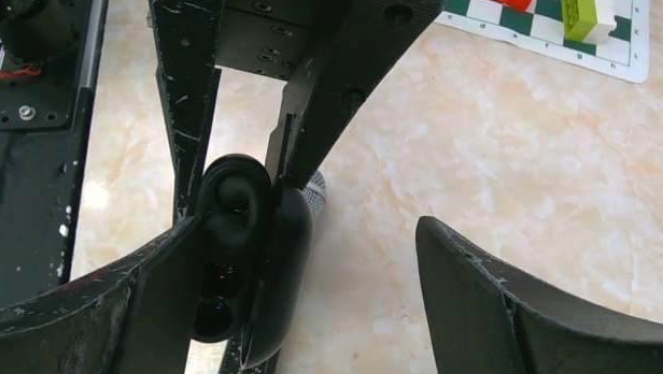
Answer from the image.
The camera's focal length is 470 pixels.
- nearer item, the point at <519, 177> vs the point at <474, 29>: the point at <519, 177>
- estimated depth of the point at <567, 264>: 40.9 cm
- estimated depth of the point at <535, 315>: 7.6 cm
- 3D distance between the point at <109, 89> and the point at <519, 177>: 40.3 cm
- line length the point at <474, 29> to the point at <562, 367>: 50.7 cm
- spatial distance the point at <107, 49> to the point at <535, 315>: 49.5 cm
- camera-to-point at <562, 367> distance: 6.4 cm
